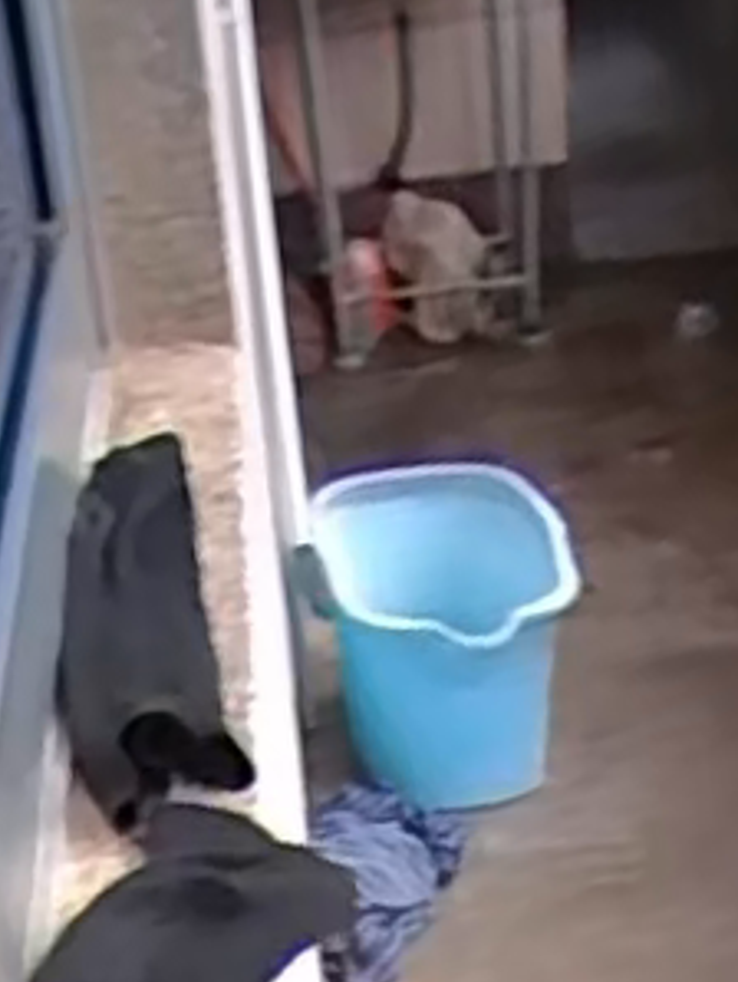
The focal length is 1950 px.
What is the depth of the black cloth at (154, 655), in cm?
79.4
